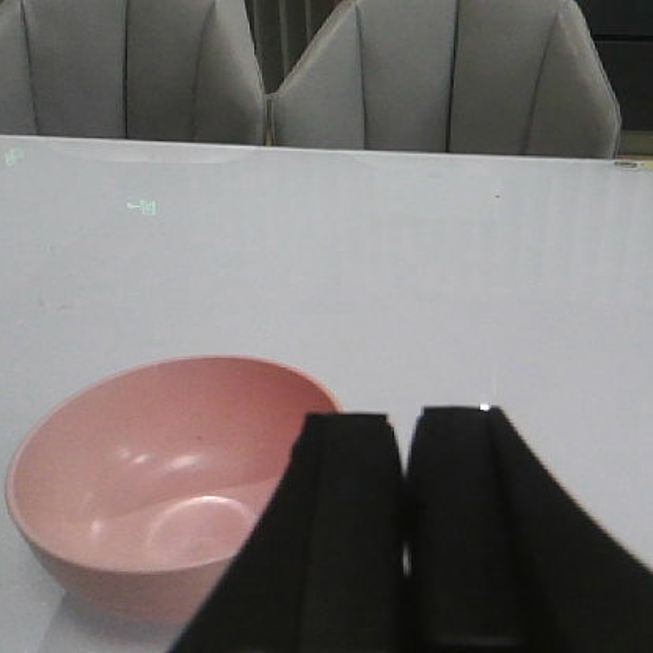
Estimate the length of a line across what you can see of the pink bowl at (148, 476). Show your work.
True size ≈ 12.5 cm
Edge pixels: (66, 588), (227, 356)
Apparent size = sqrt((227 - 66)^2 + (588 - 356)^2) = 282 px
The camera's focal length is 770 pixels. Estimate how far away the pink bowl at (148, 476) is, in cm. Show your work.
Depth = focal length * true size / apparent size = 770 * 12.5 / 282 = 34.1 cm
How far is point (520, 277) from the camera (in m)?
0.592
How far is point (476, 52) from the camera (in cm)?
111.3
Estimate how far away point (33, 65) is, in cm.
116.0
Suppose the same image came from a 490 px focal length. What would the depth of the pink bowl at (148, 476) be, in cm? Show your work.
Depth = focal length * true size / apparent size = 490 * 12.5 / 282 = 21.7 cm
